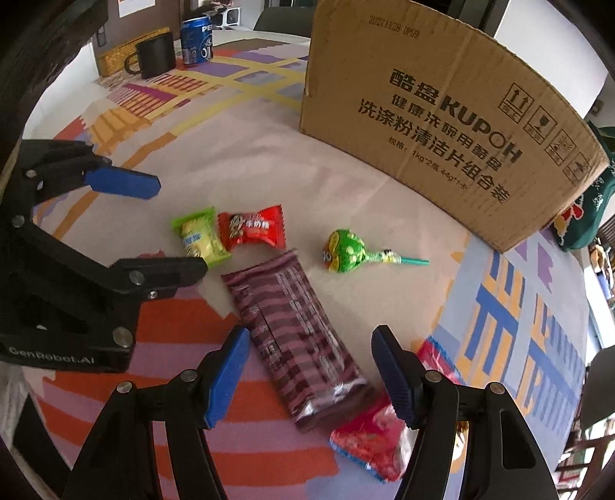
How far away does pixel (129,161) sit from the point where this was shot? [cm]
16.7 centimeters
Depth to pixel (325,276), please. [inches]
5.6 inches
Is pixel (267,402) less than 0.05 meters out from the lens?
No
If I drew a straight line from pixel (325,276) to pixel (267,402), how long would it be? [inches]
3.1 inches
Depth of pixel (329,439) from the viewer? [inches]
3.7 inches
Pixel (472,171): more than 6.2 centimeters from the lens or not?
Yes
